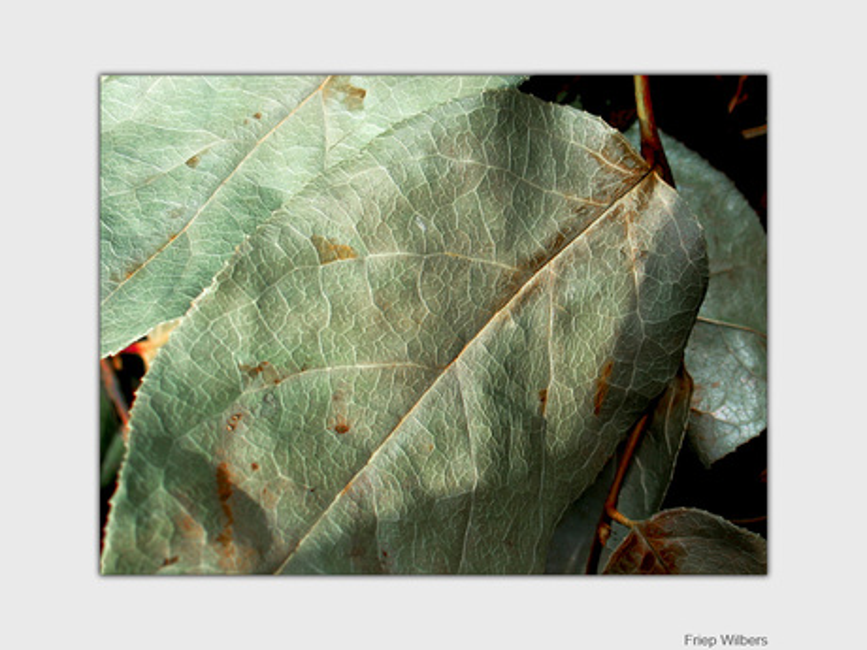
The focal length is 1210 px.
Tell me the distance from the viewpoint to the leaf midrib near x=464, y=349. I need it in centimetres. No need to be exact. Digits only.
17
